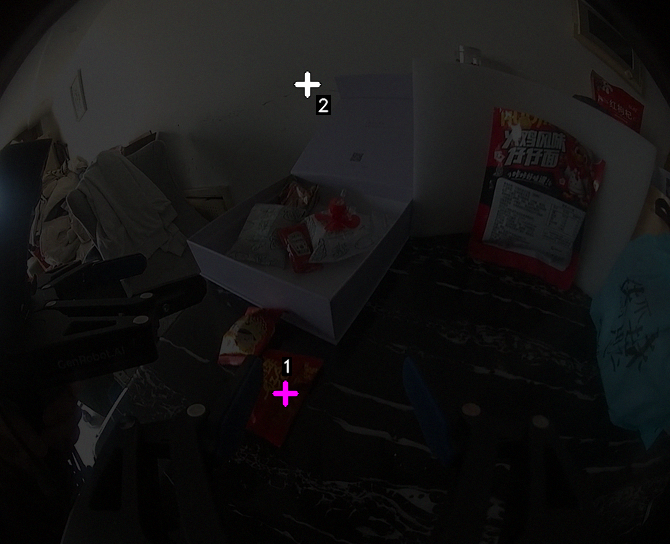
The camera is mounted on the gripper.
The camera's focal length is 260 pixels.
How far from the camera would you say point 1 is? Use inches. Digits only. 7.3
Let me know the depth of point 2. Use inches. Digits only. 19.7
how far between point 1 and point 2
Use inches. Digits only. 26.9
